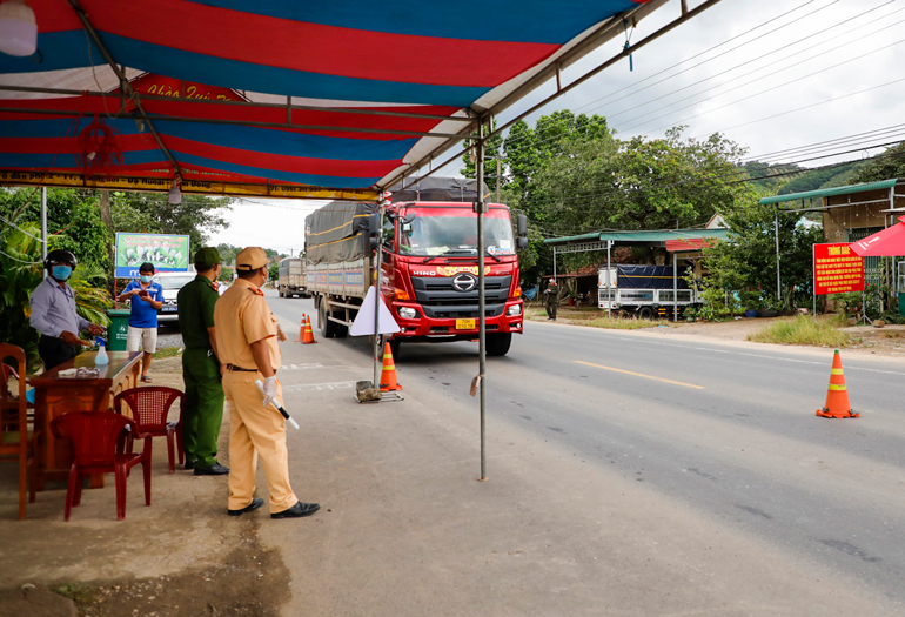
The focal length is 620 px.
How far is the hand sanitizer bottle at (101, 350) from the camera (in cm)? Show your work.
Endpoints: (101, 336), (100, 365)
True span ≈ 24.7 cm
Span in pixels = √((101 - 100)² + (365 - 336)²) = 29 px
Depth = focal length × true span / span in pixels = 620 × 24.7 / 29 = 528.1 cm
